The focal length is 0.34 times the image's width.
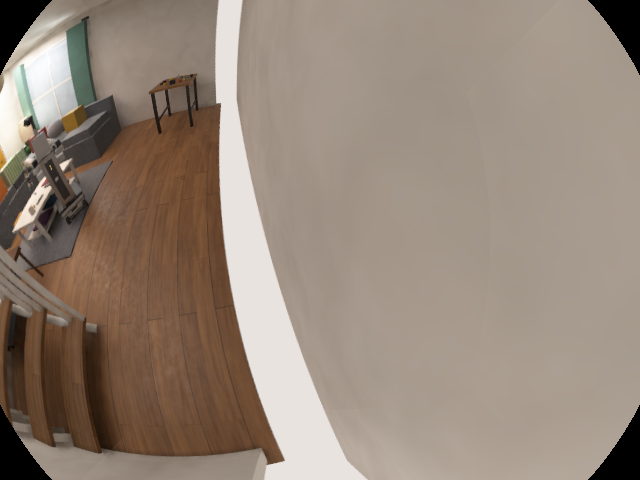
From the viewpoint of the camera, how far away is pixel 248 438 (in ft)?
2.794

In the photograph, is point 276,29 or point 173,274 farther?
point 173,274

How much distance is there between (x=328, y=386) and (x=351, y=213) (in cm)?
80.1

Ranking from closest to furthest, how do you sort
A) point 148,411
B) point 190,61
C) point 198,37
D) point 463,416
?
point 463,416 < point 148,411 < point 198,37 < point 190,61

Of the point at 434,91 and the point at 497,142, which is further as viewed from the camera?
the point at 434,91

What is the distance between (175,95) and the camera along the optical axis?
2992 millimetres

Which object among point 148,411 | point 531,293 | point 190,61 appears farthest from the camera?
point 190,61

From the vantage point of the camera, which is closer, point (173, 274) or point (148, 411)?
point (148, 411)

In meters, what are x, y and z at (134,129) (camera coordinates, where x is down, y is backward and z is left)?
(-2.171, -2.754, 3.645)

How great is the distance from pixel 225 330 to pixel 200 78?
4.489 m

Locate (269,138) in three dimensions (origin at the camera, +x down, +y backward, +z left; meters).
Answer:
(-0.487, -0.944, 0.242)

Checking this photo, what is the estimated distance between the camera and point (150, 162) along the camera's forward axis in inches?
85.58

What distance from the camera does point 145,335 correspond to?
1.070 metres

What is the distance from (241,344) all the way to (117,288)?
1.181 metres

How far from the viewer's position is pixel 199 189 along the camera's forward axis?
199.3cm

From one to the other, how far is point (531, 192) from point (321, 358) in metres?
0.878

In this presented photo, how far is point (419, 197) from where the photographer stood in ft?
0.735

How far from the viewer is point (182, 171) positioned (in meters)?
2.135

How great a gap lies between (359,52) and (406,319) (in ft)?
1.329

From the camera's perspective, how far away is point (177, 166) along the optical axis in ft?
7.156

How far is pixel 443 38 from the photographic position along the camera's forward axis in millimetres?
121

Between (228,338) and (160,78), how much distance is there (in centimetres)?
470.9

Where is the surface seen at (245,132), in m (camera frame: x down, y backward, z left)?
(-1.267, -2.240, 0.878)
